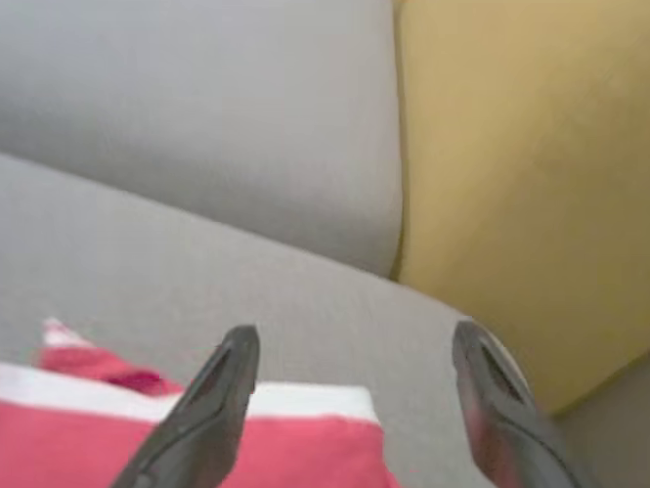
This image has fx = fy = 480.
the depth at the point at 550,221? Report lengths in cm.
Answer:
about 42.9 cm
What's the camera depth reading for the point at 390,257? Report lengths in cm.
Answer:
about 56.5 cm
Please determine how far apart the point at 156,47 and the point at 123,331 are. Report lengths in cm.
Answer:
about 43.3 cm
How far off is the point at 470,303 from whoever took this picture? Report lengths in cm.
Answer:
about 49.6 cm
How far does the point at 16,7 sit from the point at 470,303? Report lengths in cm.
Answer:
about 58.8 cm
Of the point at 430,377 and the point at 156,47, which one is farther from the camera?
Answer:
the point at 156,47
